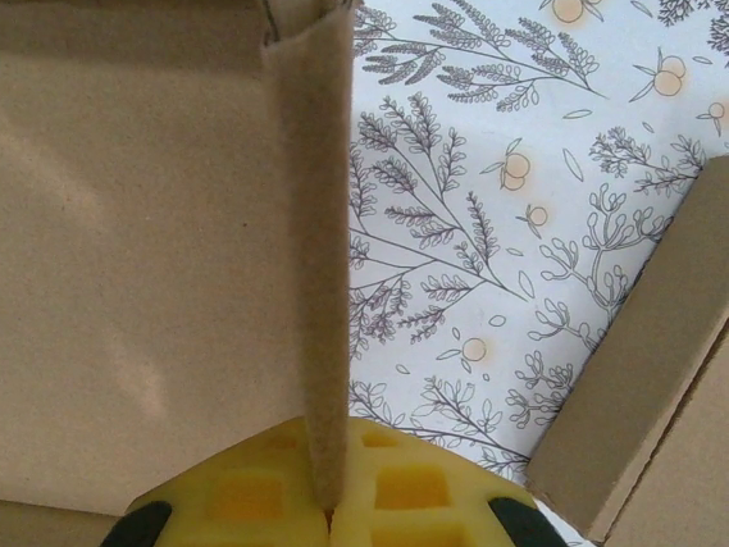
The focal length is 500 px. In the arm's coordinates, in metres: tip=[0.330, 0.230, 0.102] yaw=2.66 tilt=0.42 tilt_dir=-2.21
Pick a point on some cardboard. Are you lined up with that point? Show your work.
Cardboard: at (628, 465)
Where the gripper would land: (308, 347)
Gap right in the picture ≈ 0.095 m
Gap up in the picture ≈ -0.031 m
Picture right, in the arm's axes = (cos(yaw), sin(yaw)) = (cos(2.66), sin(2.66)) = (-0.886, 0.463)
Picture up, in the arm's axes = (-sin(yaw), cos(yaw)) = (-0.463, -0.886)
Move = gap right · picture right + gap up · picture up = 0.095 · (-0.886, 0.463) + (-0.031) · (-0.463, -0.886) = (-0.070, 0.071) m
Target = tip + move = (0.330, 0.230) + (-0.070, 0.071) = (0.260, 0.301) m
Length of the move = √((-0.070)² + 0.071²) = 0.100 m
Lined up (within 0.02 m)? 0.100 ≥ 0.02, so no
